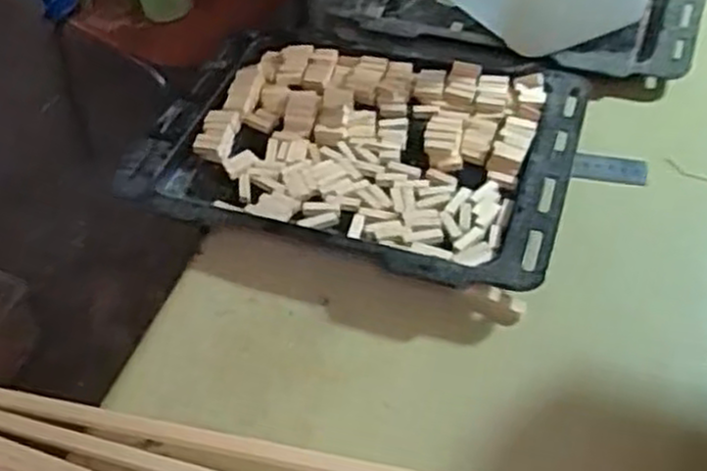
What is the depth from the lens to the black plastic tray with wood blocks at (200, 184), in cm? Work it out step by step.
Edges: (168, 107), (565, 203)
Real size parallel to the image plane ~ 35.4 cm
Size in the image = sqrt((565 - 168)**2 + (203 - 107)**2) = 408 px
Focal length ~ 770 px
Depth = focal length * real size / size in the image = 770 * 35.4 / 408 = 66.8 cm
